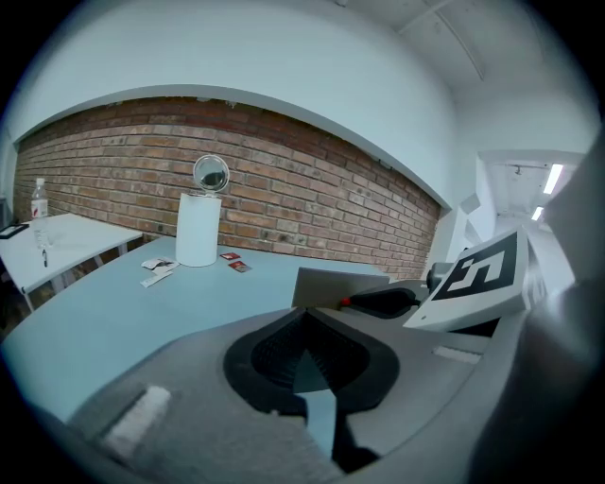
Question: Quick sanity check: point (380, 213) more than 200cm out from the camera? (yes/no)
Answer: No

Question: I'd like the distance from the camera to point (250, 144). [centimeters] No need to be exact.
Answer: Roughly 55cm from the viewpoint.

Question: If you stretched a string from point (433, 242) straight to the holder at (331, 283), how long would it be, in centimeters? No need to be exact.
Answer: About 160cm.

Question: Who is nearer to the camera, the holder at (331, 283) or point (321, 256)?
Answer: The holder at (331, 283) is closer to the camera.

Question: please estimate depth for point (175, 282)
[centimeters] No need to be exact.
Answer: It's 27cm away.

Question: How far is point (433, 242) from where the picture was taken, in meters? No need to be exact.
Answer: 1.15m from the camera.

